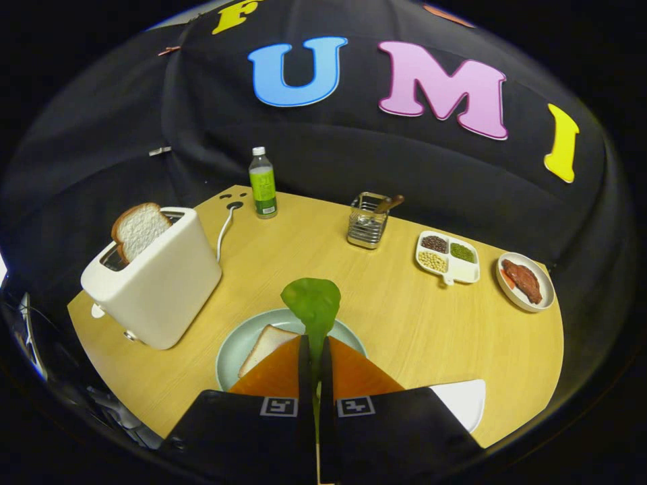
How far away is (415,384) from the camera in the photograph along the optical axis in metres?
0.224

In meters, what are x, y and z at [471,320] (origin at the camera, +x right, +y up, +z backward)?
(0.273, -0.159, -0.314)

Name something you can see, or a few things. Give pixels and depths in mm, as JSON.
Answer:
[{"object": "plate", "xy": [231, 350], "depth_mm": 251}]

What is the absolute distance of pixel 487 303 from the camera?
13.52 inches

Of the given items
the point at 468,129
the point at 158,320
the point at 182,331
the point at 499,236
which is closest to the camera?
the point at 158,320

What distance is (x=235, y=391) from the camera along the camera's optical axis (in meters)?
0.069

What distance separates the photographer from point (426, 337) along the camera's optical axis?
0.967ft

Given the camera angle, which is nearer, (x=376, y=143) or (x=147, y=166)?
(x=376, y=143)

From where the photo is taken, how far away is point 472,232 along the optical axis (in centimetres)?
58.0

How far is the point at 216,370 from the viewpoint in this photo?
0.209 metres

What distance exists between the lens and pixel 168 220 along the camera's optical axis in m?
0.311

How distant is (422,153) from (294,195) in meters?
0.432

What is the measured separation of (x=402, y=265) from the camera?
0.444 metres

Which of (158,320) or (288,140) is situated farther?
(288,140)

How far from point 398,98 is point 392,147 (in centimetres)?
17.2

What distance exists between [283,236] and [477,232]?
58.2 centimetres

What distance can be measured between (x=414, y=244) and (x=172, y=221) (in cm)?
51.6

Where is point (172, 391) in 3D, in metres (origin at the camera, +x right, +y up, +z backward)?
(-0.208, -0.233, -0.177)
